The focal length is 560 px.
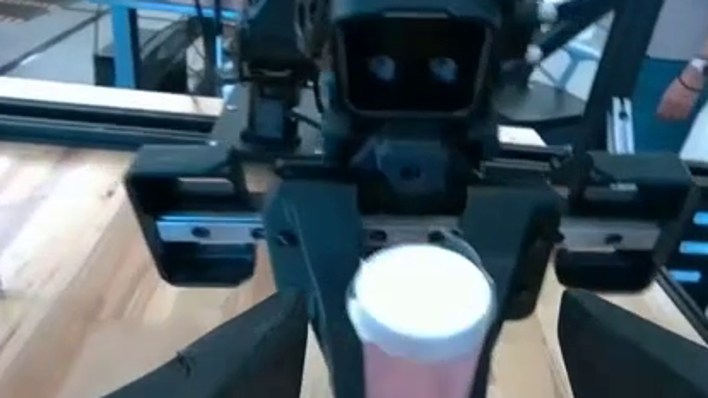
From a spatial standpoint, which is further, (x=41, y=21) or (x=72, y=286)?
(x=41, y=21)

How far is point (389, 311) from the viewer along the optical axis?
109mm

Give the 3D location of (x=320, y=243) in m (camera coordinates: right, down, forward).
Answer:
(-0.010, 0.014, 0.172)

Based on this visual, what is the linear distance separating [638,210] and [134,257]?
36.9 centimetres

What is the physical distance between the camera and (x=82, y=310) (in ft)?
1.25

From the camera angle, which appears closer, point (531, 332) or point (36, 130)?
point (531, 332)

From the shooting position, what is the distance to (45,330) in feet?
1.18

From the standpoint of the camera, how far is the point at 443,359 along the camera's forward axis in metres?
0.11

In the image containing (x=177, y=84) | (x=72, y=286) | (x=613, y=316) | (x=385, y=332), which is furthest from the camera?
(x=177, y=84)

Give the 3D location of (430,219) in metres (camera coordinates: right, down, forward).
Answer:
(0.028, 0.007, 0.198)

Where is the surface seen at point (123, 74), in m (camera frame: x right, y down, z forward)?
(-0.630, -0.343, 1.583)

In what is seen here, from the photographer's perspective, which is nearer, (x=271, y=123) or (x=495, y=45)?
(x=495, y=45)

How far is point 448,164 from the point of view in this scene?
0.19m

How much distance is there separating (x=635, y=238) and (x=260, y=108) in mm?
450

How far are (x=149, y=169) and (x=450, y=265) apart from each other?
121mm

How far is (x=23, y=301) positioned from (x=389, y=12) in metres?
0.34

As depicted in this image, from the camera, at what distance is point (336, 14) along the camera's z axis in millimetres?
173

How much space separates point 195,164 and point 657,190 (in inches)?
6.34

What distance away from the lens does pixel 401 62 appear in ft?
0.60

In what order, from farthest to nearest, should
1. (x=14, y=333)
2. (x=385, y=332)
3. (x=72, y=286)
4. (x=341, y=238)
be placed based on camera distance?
(x=72, y=286) → (x=14, y=333) → (x=341, y=238) → (x=385, y=332)

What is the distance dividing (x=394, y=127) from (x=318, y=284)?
0.07 metres

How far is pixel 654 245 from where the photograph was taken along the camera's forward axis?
0.19 meters

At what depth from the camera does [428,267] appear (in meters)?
0.12
